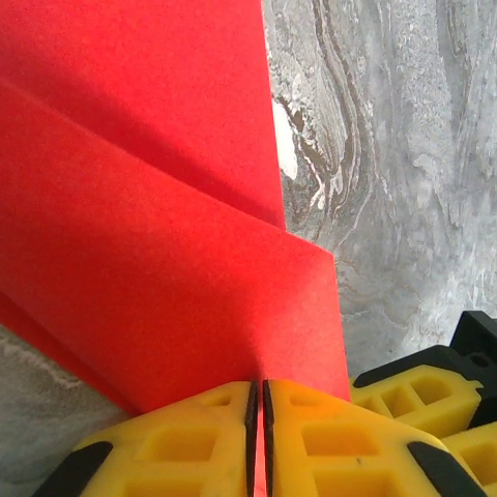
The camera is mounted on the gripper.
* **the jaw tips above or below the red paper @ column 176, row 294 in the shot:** below
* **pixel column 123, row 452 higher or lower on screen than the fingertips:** lower
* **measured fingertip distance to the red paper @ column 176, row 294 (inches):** 1.4
